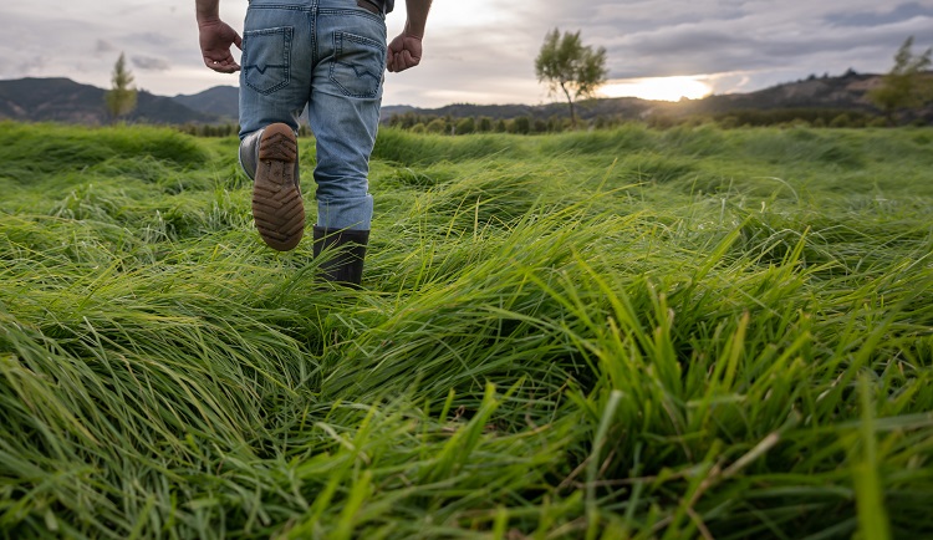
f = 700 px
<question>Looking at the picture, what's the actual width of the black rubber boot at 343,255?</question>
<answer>about 0.14 m</answer>
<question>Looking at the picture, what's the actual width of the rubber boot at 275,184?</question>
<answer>about 0.10 m</answer>
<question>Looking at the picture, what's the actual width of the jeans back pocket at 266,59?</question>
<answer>about 0.16 m</answer>
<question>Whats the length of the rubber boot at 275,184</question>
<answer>about 0.28 m</answer>
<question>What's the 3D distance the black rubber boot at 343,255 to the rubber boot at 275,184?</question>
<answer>about 0.25 m</answer>
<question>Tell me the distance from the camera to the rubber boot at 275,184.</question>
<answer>about 1.58 m</answer>
